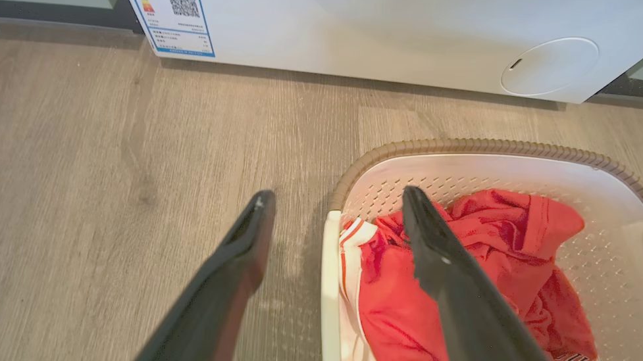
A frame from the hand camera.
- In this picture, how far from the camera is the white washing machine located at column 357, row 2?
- About 30.2 centimetres
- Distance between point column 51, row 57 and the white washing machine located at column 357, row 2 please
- About 39.9 centimetres
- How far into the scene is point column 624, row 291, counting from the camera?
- About 26.7 centimetres
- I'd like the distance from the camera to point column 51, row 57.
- About 41.9 centimetres
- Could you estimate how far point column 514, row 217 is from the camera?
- About 30.0 centimetres
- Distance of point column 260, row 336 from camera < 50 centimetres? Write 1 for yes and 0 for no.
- 1
